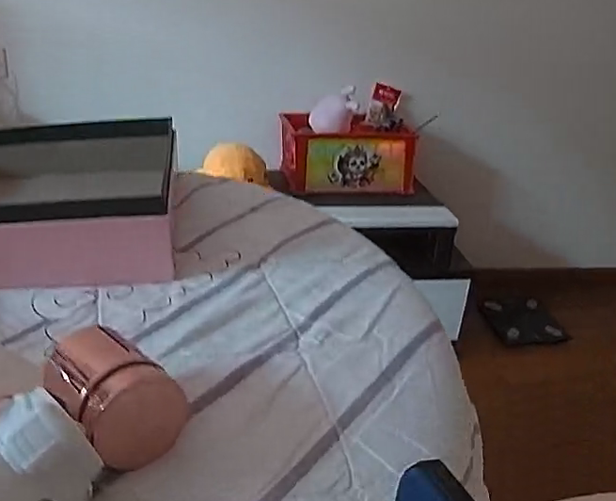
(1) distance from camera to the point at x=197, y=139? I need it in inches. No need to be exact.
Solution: Approximately 61in.
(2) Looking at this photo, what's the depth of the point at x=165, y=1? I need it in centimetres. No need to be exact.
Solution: I'd estimate 138cm.
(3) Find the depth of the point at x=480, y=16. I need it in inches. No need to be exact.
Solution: Approximately 61in.
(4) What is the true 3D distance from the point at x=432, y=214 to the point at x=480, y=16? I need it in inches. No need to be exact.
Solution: Just about 25in.
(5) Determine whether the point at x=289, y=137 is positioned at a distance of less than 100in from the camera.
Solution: Yes.
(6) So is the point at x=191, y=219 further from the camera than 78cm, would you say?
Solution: No.
